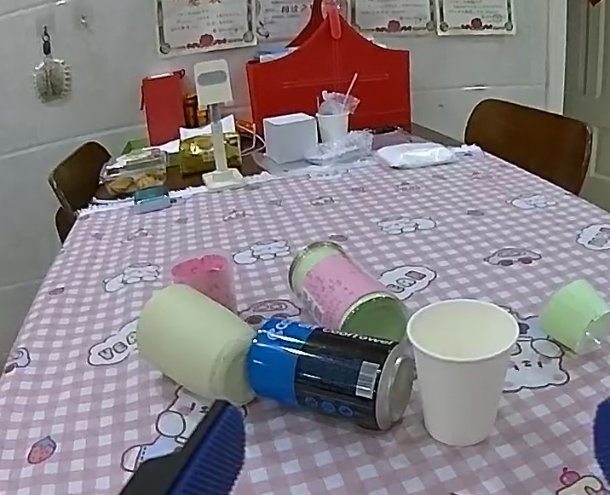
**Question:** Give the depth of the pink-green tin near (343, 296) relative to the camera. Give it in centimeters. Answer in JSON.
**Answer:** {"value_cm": 43.6}

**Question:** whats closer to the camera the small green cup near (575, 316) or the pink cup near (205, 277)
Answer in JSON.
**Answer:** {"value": "small green cup"}

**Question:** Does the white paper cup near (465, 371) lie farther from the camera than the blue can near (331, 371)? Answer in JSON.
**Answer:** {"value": false}

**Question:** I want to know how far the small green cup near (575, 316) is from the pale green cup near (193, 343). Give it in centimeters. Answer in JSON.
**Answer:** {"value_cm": 31.2}

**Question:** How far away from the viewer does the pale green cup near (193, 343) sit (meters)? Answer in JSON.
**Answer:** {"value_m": 0.396}

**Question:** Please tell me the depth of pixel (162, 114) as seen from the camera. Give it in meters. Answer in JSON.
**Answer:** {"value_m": 1.264}

